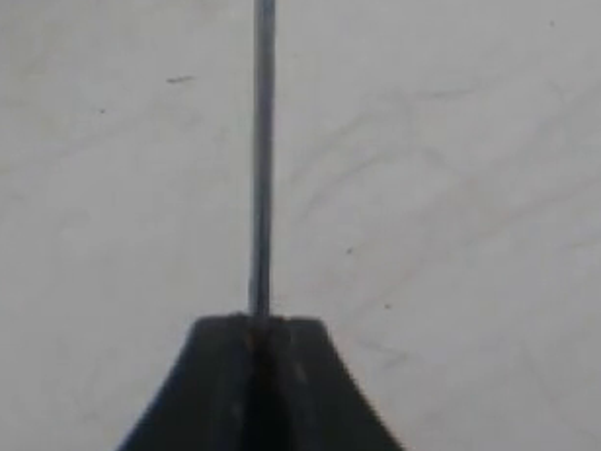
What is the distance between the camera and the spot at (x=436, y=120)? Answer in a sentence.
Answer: It's roughly 0.169 metres from the lens.
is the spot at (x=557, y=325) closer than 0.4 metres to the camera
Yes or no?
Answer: yes
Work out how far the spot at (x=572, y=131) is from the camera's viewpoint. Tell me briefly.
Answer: About 0.165 metres.
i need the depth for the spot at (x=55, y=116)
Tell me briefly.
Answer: Approximately 0.183 metres.
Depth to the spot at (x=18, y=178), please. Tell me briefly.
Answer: Looks like 0.188 metres.
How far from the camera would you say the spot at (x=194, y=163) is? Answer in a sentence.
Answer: It's 0.180 metres away.
